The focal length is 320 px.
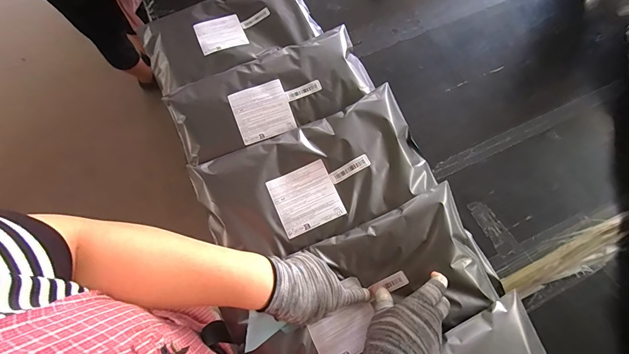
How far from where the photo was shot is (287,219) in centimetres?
50.3

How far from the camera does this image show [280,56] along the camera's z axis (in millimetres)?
632

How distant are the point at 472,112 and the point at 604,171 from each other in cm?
26.5

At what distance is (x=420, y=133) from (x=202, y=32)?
0.529 meters

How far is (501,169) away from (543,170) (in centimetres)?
8.0

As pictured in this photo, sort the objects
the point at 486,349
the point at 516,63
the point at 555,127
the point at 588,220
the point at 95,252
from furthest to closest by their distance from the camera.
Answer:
the point at 516,63
the point at 555,127
the point at 588,220
the point at 486,349
the point at 95,252

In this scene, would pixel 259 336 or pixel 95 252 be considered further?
pixel 259 336

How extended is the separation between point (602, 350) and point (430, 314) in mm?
344

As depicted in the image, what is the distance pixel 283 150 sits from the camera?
53.4 centimetres

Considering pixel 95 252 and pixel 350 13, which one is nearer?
pixel 95 252

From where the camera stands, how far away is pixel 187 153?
576 mm

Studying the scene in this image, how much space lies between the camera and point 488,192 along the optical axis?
603 mm

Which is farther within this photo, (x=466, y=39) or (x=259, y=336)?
(x=466, y=39)

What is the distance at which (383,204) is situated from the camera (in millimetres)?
511

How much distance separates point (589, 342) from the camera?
50.5cm

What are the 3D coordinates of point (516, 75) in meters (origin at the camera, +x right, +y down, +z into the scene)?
(0.454, -0.228, 0.712)

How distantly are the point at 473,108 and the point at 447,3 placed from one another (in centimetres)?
31.6

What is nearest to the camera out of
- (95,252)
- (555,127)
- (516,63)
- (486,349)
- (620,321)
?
(95,252)

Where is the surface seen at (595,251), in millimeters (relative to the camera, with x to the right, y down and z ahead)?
(501, 133, 564)

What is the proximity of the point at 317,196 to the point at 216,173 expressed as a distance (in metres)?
0.173

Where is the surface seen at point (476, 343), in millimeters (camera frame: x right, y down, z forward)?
(211, 217, 412)

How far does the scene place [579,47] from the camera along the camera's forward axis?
743 millimetres

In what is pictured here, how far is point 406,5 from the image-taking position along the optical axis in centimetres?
79.7
